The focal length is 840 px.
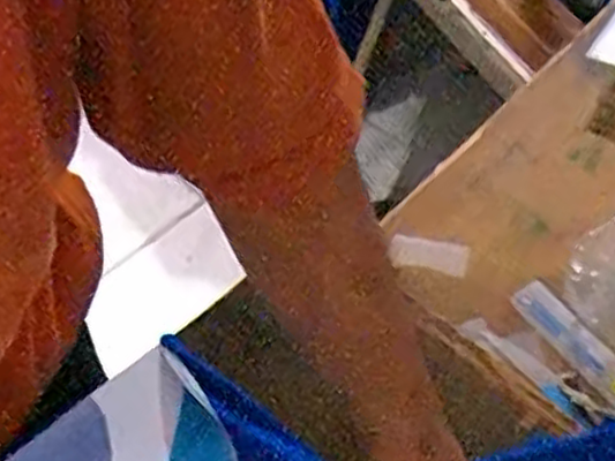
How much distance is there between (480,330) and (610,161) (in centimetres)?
20.0

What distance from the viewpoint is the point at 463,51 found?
45.59 inches

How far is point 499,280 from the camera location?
658 millimetres

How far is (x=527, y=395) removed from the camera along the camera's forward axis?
56.5 cm

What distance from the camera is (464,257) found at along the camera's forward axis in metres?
0.67

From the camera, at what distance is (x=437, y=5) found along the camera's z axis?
1.17 meters

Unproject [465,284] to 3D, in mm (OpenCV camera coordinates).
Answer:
(125, 43, 660)

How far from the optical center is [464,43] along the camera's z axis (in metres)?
1.15

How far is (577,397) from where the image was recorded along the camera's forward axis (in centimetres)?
58.6

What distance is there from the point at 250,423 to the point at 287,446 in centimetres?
3.0

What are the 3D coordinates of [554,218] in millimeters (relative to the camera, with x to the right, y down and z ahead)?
(204, -10, 685)

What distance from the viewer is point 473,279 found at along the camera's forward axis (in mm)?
664

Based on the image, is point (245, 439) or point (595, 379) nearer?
point (245, 439)

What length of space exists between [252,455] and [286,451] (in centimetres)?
2.3

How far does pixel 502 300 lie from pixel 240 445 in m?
0.24

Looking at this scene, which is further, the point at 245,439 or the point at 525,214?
the point at 525,214

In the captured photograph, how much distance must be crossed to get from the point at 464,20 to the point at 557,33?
165mm

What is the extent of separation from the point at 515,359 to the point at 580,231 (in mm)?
128

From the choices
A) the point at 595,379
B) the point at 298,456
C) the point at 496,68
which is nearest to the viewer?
the point at 298,456

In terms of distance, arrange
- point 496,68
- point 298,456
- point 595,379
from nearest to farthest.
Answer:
1. point 298,456
2. point 595,379
3. point 496,68

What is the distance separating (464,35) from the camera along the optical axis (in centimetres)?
114.5

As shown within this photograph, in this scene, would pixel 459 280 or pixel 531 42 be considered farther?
pixel 531 42

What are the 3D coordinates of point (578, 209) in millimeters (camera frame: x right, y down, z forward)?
(224, -18, 684)
